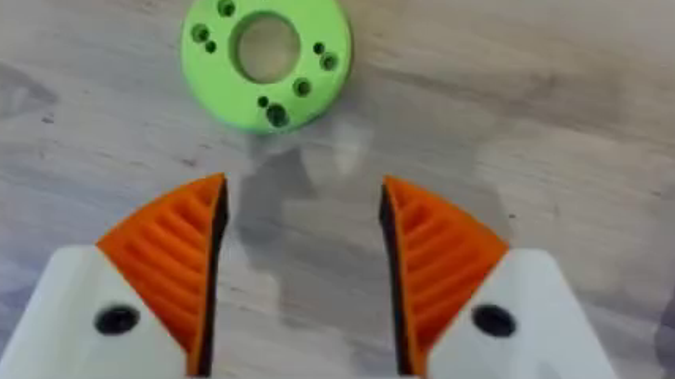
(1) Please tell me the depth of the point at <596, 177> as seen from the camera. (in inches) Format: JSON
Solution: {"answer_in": 13.0}
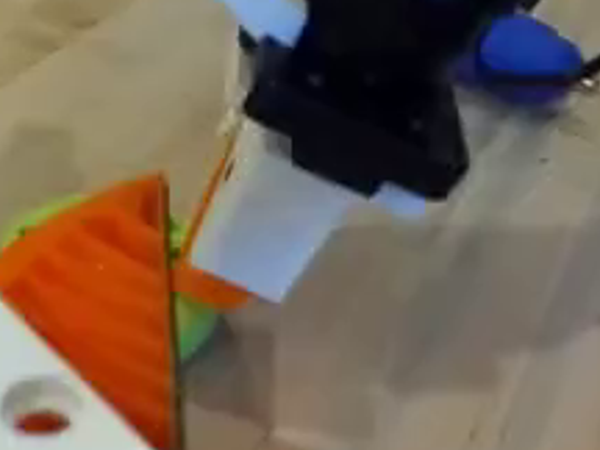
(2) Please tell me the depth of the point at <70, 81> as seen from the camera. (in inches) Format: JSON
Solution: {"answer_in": 20.3}
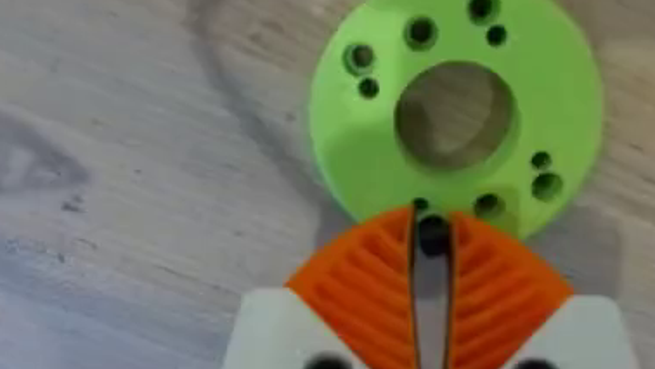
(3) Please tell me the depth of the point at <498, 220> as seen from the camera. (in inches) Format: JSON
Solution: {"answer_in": 7.8}
